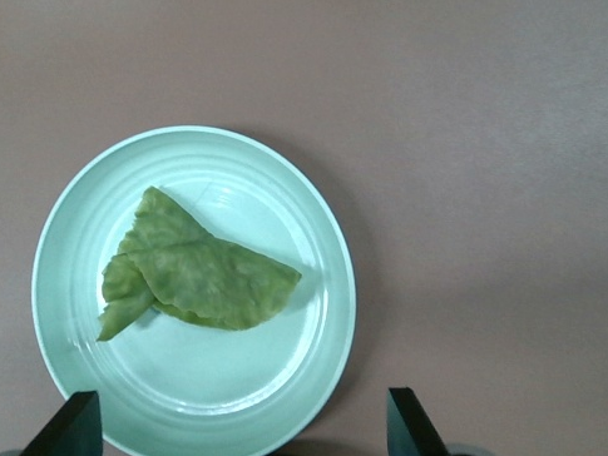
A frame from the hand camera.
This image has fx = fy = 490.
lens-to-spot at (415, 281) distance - 28 cm.
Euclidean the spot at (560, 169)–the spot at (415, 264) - 9 cm.
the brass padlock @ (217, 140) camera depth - No brass padlock visible.
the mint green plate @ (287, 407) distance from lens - 27 cm.
